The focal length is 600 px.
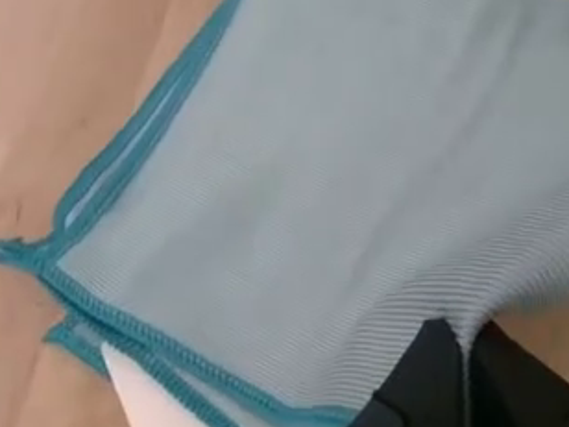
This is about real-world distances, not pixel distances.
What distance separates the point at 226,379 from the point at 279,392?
1.8cm

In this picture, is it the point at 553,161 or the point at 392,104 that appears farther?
the point at 392,104

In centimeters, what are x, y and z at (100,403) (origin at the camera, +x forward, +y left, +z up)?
(20.6, 5.8, -6.2)

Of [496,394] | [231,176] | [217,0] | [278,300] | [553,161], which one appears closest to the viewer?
[496,394]

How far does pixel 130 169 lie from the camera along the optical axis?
23.3 centimetres

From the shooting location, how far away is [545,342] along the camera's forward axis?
0.529ft

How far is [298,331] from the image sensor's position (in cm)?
18.7

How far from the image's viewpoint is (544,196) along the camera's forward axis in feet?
0.545

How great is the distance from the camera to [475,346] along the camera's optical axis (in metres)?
0.088

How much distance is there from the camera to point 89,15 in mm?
269

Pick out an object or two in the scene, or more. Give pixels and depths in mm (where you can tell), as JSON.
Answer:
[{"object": "white label", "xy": [152, 418], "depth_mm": 197}, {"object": "light blue towel", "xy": [457, 302]}]

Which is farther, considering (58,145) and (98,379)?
(58,145)

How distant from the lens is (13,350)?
0.225m

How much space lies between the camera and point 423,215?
0.607 ft

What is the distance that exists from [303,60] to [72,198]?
0.323ft

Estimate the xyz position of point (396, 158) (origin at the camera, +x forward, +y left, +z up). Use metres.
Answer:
(0.198, -0.038, 0.019)

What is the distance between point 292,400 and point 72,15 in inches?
7.38

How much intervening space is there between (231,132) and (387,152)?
0.191 feet
